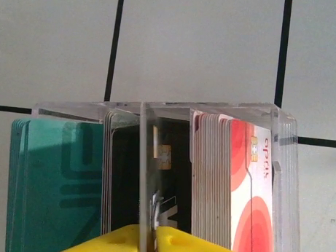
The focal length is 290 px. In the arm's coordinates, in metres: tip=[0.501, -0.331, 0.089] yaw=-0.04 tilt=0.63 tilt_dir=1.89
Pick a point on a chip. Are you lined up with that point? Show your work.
Chip: at (165, 157)
Where the gripper would land, going straight down: (180, 210)
Error right in the picture ≈ 0.002 m
Error up in the picture ≈ 0.028 m
Picture right, in the arm's axes = (cos(yaw), sin(yaw)) = (cos(-0.04), sin(-0.04)) = (0.999, -0.040)
Picture up, in the arm's axes = (-sin(yaw), cos(yaw)) = (0.040, 0.999)
Move = error right · picture right + error up · picture up = 0.002 · (0.999, -0.040) + 0.028 · (0.040, 0.999) = (0.003, 0.028) m
Goal = tip + move = (0.501, -0.331) + (0.003, 0.028) = (0.504, -0.303) m
Length of the move = √(0.003² + 0.028²) = 0.028 m
Lined up (within 0.02 m)? 0.028 ≥ 0.02, so no
